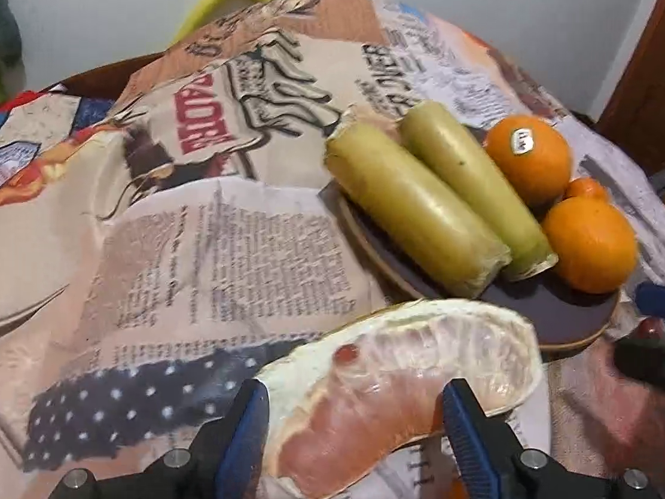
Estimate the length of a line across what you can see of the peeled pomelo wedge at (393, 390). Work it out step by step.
Actual size ≈ 4.8 cm
Edges: (359, 321), (418, 440)
Apparent size = sqrt((418 - 359)^2 + (440 - 321)^2) = 133 px
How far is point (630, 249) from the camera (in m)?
0.17
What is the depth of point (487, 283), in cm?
16.7
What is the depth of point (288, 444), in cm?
11.6
